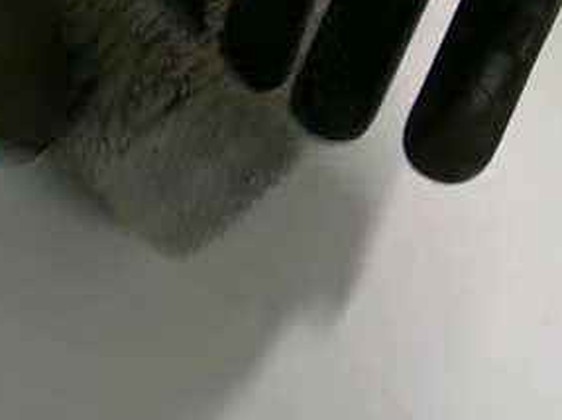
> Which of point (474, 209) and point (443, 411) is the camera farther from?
point (474, 209)
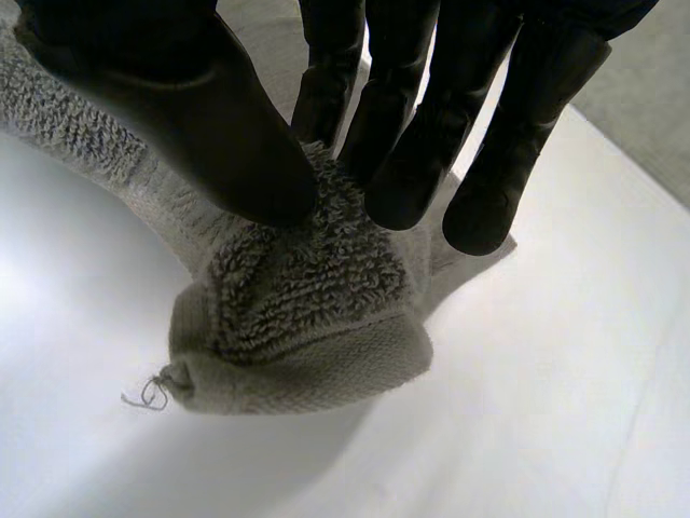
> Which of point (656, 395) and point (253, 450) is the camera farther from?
point (656, 395)
